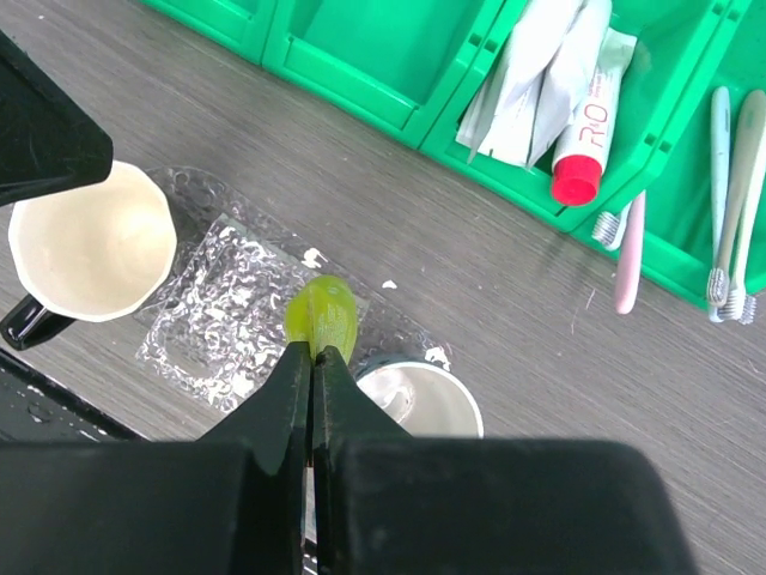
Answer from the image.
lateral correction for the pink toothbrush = right
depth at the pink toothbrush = 0.318 metres
